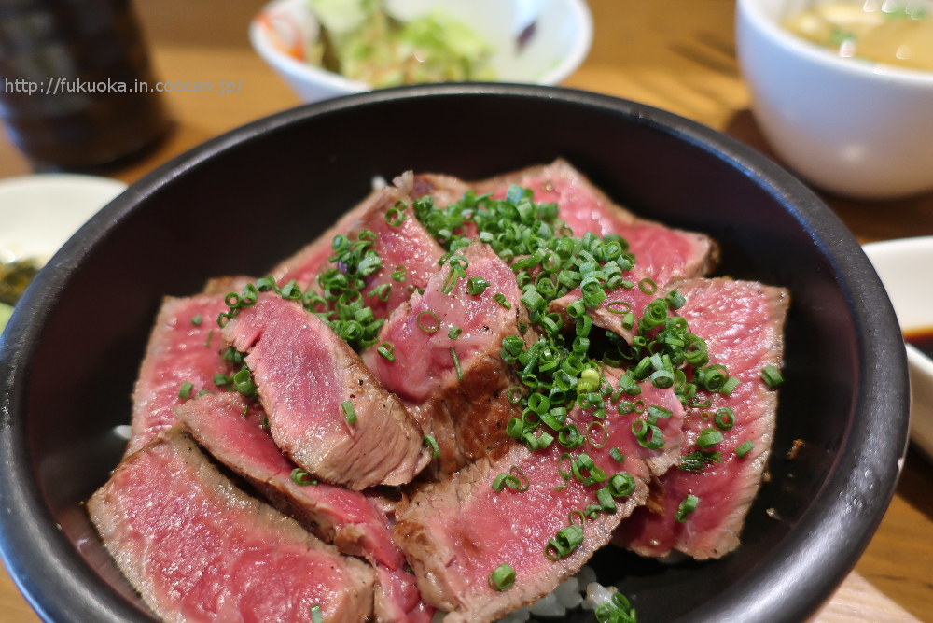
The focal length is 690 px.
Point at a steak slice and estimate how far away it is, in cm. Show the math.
Position in the image: (754, 408)
Edges: (689, 554), (754, 282)
Size in pixels = √((754 - 689)² + (554 - 282)²) = 280 px
True size ≈ 5.5 cm
Distance from the camera = focal length · true size / size in pixels = 690 · 5.5 / 280 = 13.6 cm
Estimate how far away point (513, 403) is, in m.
0.134
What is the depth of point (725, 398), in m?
0.139
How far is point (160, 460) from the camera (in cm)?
13.4
